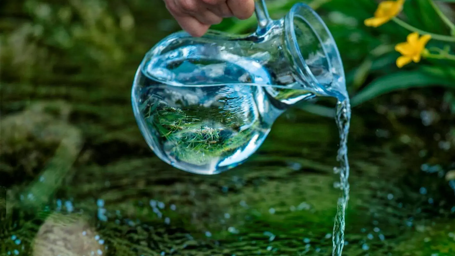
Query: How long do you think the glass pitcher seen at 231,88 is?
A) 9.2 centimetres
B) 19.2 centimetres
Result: B
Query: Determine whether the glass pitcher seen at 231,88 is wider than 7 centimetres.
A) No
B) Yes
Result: B
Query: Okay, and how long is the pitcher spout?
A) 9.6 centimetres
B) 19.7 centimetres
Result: A
